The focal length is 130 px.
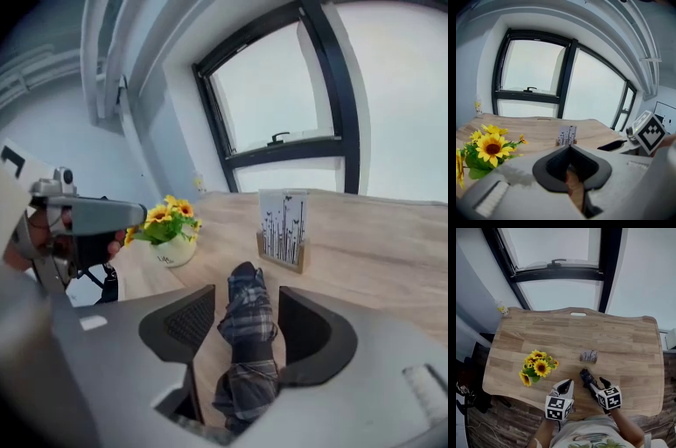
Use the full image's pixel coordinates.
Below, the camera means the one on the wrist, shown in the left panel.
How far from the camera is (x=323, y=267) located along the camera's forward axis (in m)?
0.19

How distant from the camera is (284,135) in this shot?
0.67 metres

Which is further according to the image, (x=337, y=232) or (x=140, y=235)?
(x=140, y=235)

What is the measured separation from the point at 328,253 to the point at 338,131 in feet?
2.06

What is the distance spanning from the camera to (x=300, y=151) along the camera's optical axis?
60.5cm

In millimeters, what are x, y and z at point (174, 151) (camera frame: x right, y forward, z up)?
(-424, 1003, 589)

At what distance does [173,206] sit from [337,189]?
82.8cm

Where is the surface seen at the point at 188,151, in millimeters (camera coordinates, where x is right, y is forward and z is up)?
(-259, 851, 503)

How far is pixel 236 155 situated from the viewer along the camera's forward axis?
955 mm

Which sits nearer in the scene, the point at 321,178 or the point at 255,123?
the point at 321,178

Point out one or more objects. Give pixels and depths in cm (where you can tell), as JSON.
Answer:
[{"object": "folded dark plaid umbrella", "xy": [247, 324]}, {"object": "small card holder", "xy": [282, 230], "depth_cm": 21.9}]

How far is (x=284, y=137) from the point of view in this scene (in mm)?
677

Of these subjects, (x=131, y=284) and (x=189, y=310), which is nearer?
(x=189, y=310)

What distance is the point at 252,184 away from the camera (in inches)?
40.61

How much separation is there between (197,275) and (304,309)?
273mm

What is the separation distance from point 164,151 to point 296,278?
140.6 centimetres

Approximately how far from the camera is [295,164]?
69.4 cm

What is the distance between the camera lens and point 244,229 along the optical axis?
1.297ft
